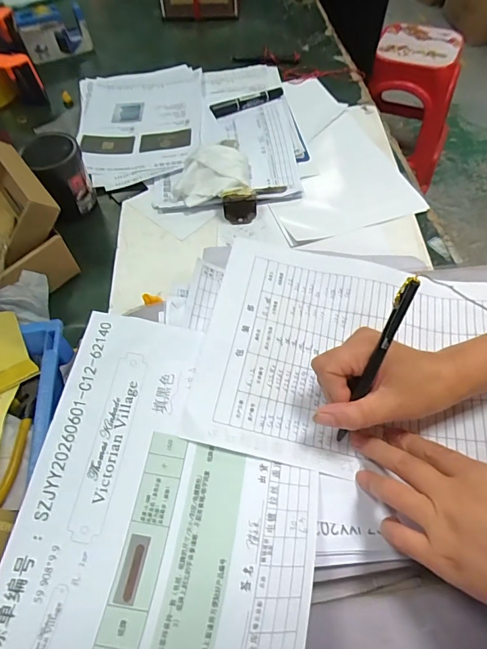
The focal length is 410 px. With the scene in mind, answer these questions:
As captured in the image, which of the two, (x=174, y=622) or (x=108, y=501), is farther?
(x=108, y=501)

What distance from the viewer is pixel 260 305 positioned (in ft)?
1.273

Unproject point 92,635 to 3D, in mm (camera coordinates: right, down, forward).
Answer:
(-94, 193, 256)

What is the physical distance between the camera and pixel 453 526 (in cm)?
24.4

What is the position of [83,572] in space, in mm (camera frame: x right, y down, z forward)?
(-108, 168, 279)

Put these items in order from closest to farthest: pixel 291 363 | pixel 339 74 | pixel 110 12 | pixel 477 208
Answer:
pixel 291 363 < pixel 339 74 < pixel 110 12 < pixel 477 208

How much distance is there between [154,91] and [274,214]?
388mm

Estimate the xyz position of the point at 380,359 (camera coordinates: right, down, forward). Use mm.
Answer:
(98, 25, 296)

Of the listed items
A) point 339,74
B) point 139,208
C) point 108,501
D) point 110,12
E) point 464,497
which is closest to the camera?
point 464,497

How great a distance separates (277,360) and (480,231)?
5.146 feet

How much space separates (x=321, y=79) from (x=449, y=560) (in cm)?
82.1

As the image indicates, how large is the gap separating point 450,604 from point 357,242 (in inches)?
16.12

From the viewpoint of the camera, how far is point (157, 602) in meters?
0.266

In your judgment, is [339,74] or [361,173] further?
[339,74]

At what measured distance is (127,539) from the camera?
11.44 inches

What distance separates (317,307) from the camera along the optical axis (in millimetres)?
398

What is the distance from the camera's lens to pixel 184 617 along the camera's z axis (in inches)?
10.14

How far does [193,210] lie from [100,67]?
468 millimetres

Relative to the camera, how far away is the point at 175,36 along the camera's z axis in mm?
906

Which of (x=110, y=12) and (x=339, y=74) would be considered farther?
(x=110, y=12)

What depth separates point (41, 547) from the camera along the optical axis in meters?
0.285

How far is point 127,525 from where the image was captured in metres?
0.295

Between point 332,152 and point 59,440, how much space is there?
59.0 cm
